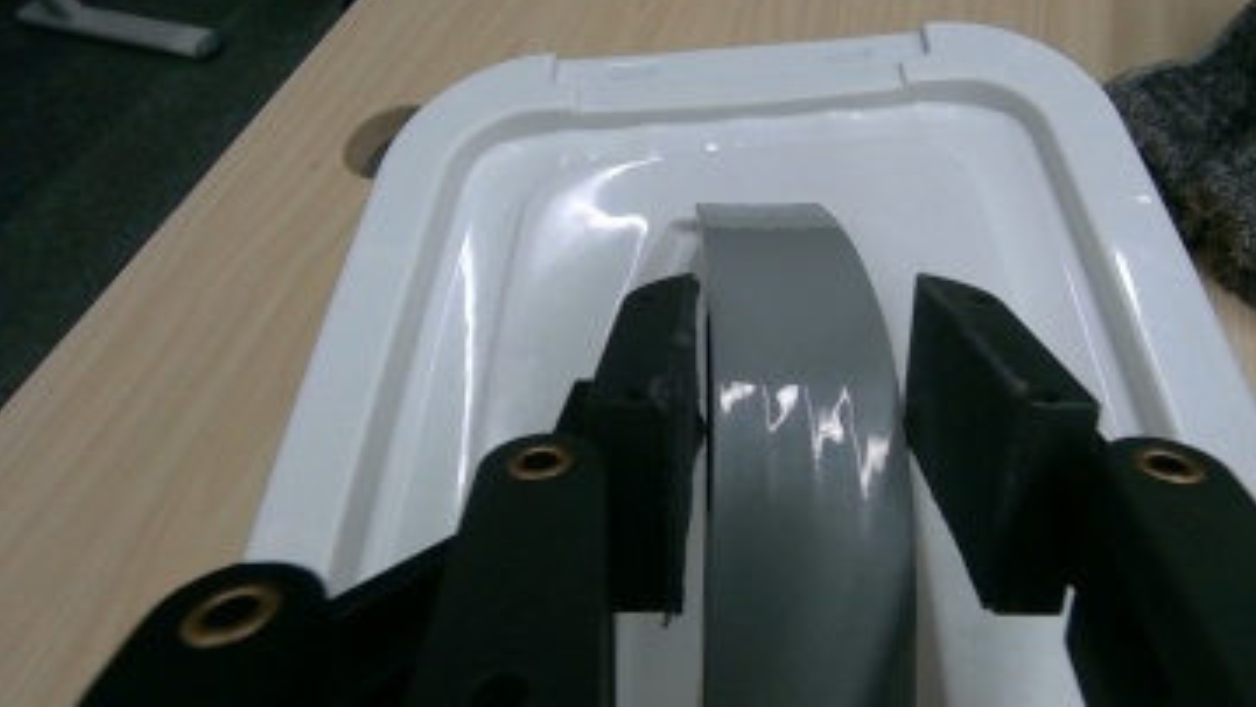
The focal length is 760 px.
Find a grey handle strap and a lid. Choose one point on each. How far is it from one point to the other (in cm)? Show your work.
Grey handle strap: at (802, 393), depth: about 8.8 cm
Lid: at (432, 271), depth: about 16.5 cm
Offset across the image: about 7.6 cm
Depth offset = 16.5 - 8.8 = 7.7 cm
Total distance = sqrt(offset across the image^2 + depth offset^2) = sqrt(7.6^2 + 7.7^2) = 10.8 cm
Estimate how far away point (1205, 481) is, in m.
0.067
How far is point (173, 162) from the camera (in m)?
1.375
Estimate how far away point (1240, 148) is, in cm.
27.7
